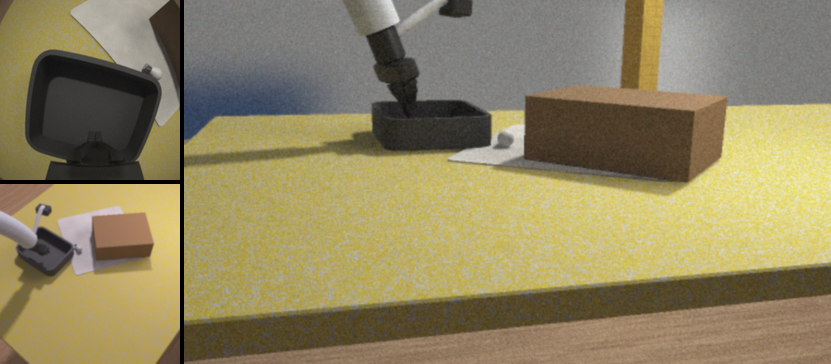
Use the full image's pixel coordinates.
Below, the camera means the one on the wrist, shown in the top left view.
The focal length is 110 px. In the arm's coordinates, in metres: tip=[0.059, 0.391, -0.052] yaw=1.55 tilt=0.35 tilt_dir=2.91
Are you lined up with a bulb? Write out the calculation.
Bulb: at (153, 71)
Going straight down, the gripper lands at: (93, 126)
Offset right in the image ~ 0.098 m
Offset up in the image ~ 0.093 m
Image right, in the arm's axes = (cos(yaw), sin(yaw)) = (cos(1.55), sin(1.55)) = (0.021, 1.000)
Image up, in the arm's axes = (-sin(yaw), cos(yaw)) = (-1.000, 0.021)
Move = offset right * image right + offset up * image up = 0.098 * (0.021, 1.000) + 0.093 * (-1.000, 0.021) = (-0.091, 0.100) m
Goal = tip + move = (0.059, 0.391) + (-0.091, 0.100) = (-0.032, 0.491) m
Distance to move = sqrt((-0.091)**2 + 0.100**2) = 0.135 m
Lined up (within 0.02 m)? 0.135 >= 0.02, so no
